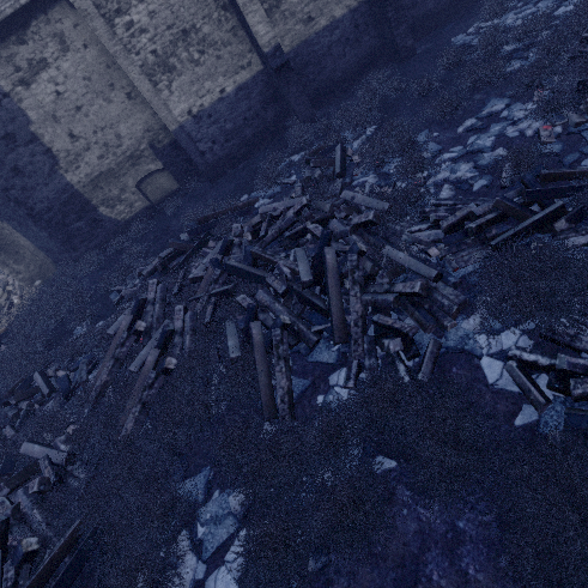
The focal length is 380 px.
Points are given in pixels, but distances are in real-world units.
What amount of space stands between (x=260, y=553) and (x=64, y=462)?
4761mm

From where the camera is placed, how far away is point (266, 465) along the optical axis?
482 cm

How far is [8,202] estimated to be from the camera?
15.0m

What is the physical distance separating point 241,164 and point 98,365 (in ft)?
30.5

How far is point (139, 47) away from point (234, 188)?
16.8 feet

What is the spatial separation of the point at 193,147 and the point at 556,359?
45.8 feet

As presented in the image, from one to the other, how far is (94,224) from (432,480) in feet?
52.1

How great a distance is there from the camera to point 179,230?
13794 millimetres

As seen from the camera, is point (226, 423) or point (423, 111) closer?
point (226, 423)

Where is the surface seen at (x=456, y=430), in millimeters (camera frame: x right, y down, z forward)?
(1795, 1500, 4046)

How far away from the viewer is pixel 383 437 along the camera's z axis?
452 cm

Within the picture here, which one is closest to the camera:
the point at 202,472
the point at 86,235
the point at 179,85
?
the point at 202,472

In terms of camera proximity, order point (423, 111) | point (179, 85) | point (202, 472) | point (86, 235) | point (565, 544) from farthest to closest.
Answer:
point (86, 235), point (179, 85), point (423, 111), point (202, 472), point (565, 544)

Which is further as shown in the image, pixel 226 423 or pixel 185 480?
pixel 226 423

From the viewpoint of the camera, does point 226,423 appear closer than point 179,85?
Yes

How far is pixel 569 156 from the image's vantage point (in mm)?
6202

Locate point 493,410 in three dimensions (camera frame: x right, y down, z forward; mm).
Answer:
(2158, 1252, 3935)

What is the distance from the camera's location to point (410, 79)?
12422 mm

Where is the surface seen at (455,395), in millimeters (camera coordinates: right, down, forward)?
(1918, 1205, 4360)

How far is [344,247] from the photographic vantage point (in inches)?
284

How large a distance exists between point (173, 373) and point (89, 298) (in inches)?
299

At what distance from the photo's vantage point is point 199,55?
43.5 feet

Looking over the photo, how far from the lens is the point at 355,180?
951 cm
